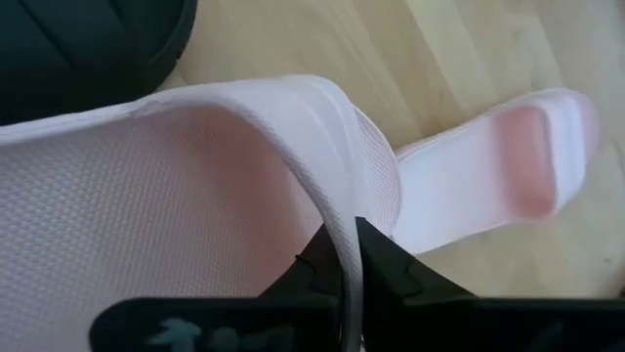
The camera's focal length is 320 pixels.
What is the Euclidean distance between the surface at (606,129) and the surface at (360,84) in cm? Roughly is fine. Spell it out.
Thirty-six centimetres

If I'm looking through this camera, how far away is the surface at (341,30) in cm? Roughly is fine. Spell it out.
Twenty-five centimetres

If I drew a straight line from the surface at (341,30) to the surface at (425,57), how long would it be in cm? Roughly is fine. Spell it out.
Nine centimetres

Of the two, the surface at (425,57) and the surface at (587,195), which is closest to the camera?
The surface at (425,57)

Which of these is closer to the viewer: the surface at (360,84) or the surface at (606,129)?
The surface at (360,84)

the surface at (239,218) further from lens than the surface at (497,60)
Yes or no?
No

